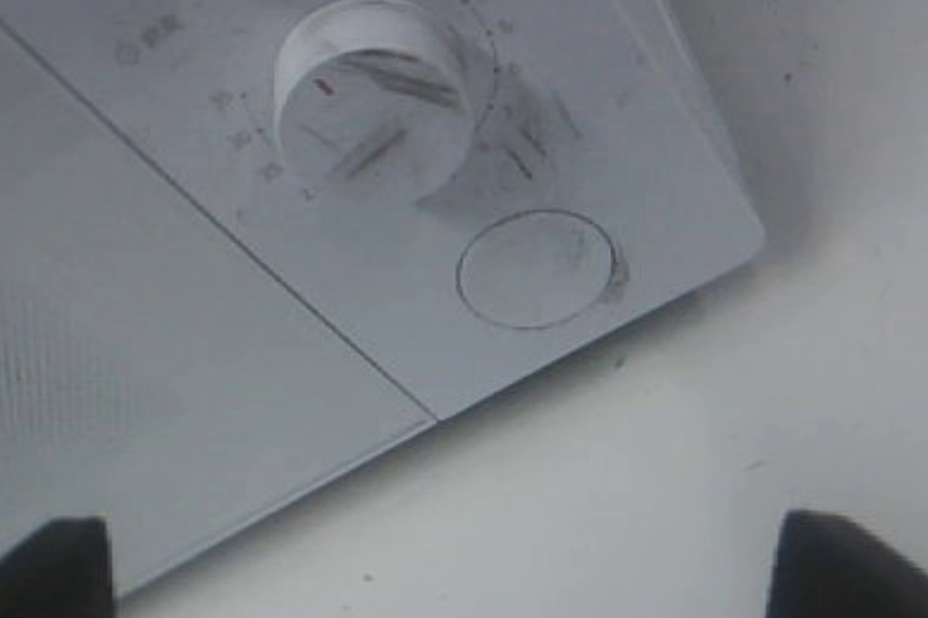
Relative to the camera, the round button at 535,268 sits at a depth of 10 in.
Measured from the camera, the smooth white round plastic knob at 370,87 is 8 in away.
Between the smooth white round plastic knob at 370,87 and the round button at 535,268, the distance is 3 in.
